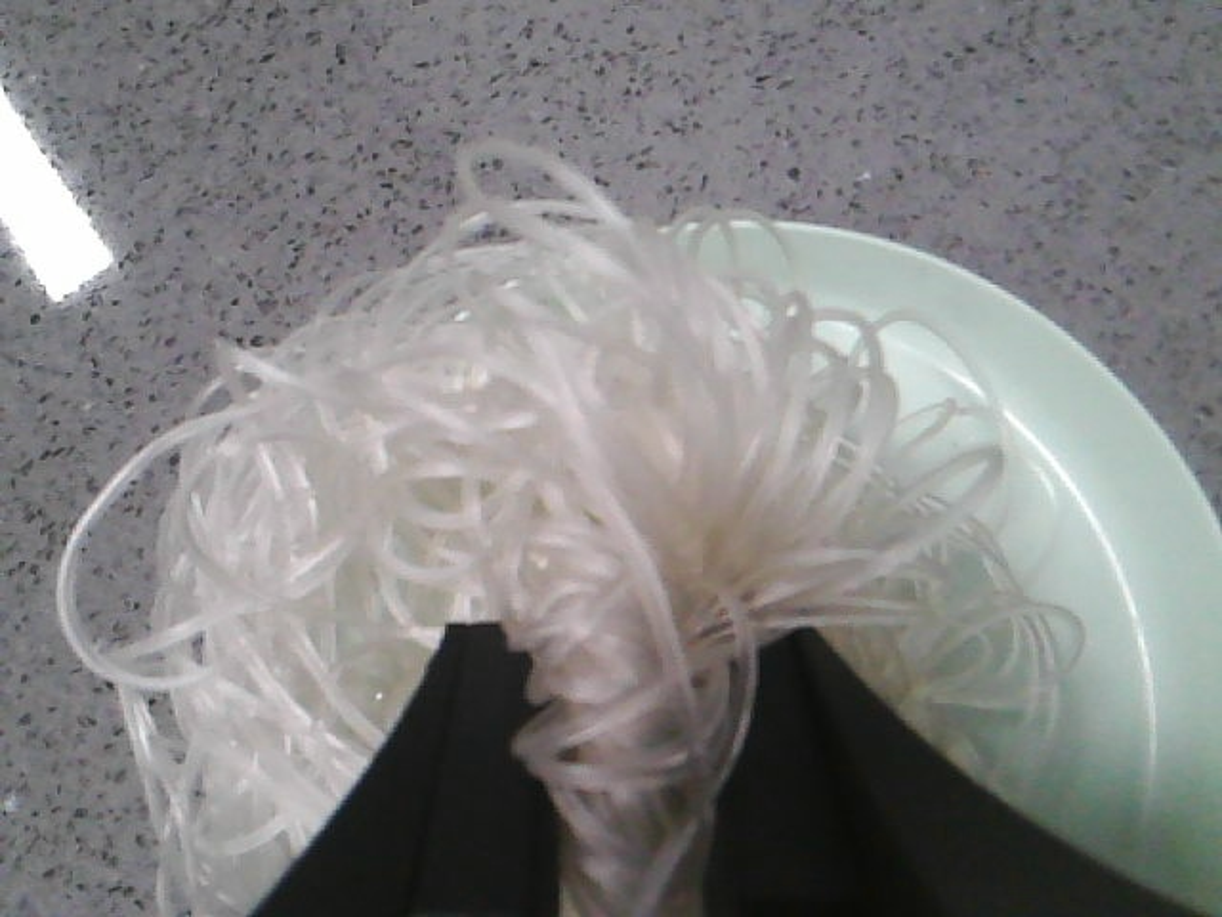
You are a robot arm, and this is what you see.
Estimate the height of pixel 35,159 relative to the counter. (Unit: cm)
0.0 cm.

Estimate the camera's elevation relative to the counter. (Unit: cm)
20.0 cm.

